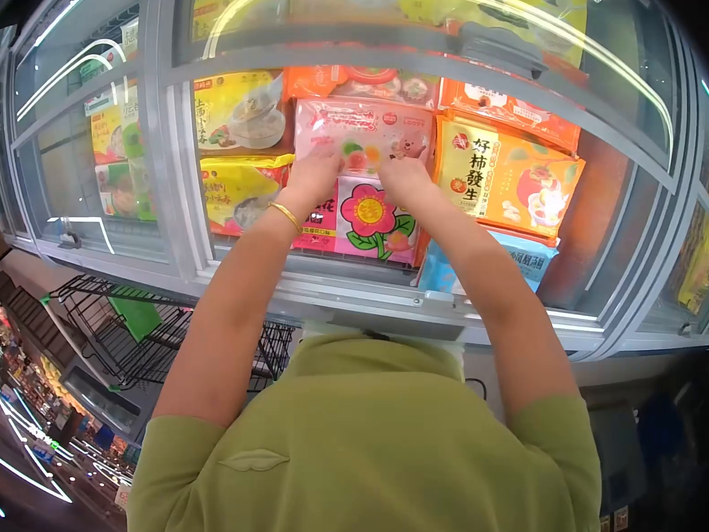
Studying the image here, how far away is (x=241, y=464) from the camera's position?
133mm

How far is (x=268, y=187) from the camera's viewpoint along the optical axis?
0.489 m

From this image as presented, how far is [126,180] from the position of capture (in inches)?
23.72

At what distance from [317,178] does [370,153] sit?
142 millimetres

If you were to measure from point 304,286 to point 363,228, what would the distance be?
22.7cm

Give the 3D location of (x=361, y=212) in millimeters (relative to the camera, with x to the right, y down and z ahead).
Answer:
(13, -103, 527)

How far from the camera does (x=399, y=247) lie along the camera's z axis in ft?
1.801

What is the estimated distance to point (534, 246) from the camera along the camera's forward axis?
413mm

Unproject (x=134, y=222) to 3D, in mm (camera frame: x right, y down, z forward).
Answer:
(-670, -140, 640)

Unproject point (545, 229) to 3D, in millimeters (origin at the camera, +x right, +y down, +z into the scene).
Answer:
(360, -70, 426)

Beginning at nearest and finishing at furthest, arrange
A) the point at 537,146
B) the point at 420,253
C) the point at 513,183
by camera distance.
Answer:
the point at 537,146
the point at 513,183
the point at 420,253

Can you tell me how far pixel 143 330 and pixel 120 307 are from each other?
0.156 metres

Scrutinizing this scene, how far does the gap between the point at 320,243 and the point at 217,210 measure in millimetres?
241

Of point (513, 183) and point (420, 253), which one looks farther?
point (420, 253)

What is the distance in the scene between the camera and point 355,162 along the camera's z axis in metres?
0.488

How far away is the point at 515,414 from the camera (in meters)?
0.187

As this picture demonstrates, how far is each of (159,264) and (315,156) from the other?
0.305m

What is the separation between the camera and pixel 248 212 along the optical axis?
1.776 ft

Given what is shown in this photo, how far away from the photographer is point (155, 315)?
91.6 cm

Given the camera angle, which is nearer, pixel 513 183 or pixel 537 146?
pixel 537 146

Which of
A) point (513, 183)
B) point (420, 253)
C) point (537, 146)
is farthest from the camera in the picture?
point (420, 253)

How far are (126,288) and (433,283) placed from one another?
29.97 inches
